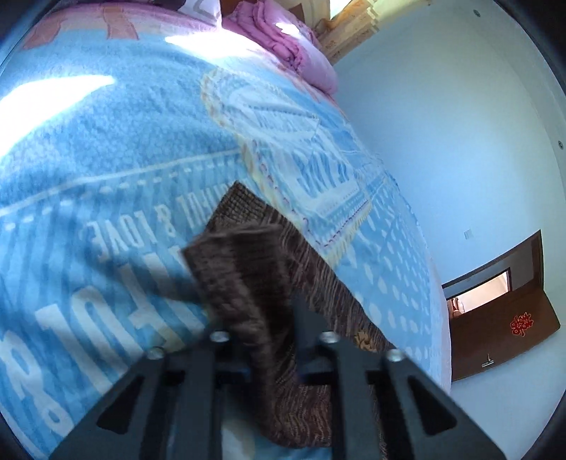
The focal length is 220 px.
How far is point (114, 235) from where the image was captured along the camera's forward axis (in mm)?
66

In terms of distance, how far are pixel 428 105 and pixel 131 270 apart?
2.339 m

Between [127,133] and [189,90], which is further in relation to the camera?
[189,90]

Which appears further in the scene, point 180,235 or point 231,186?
point 231,186

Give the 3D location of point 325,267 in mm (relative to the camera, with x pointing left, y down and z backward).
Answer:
(-36, 19, -154)

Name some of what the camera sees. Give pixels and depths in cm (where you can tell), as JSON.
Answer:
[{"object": "sweater", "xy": [244, 283]}, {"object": "blue bedspread", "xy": [105, 170], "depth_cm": 7.0}]

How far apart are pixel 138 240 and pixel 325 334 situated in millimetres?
82

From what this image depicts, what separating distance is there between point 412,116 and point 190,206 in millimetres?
2236

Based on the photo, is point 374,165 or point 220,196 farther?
point 374,165

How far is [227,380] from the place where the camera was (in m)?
0.061

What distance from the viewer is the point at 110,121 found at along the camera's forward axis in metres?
0.077

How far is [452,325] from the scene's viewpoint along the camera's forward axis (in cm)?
205.8

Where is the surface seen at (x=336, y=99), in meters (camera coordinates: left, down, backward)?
(-0.597, -1.409, -1.766)

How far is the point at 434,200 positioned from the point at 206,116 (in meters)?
2.237

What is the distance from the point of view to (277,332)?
98 mm

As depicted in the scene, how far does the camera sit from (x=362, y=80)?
5.122ft

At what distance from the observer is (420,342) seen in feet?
0.989

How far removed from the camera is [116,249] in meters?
0.065
